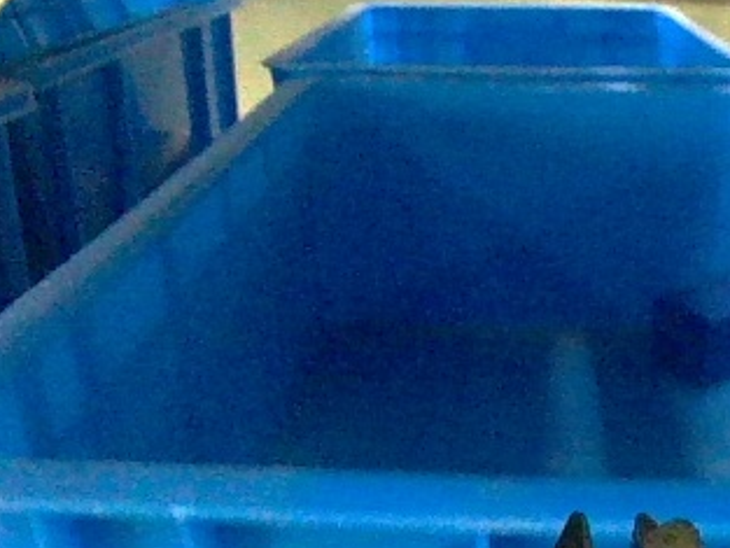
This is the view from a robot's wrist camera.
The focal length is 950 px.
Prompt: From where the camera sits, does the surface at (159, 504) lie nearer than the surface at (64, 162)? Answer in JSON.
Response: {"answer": true}

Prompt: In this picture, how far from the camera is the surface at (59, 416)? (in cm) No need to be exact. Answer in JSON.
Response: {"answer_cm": 25}

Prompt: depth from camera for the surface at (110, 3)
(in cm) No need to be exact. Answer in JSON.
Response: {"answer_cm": 73}

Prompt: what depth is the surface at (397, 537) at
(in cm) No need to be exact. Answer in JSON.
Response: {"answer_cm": 17}

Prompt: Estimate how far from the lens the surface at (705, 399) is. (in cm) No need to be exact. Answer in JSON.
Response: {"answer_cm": 51}

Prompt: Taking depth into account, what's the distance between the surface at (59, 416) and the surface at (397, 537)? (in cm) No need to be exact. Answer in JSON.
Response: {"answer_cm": 11}

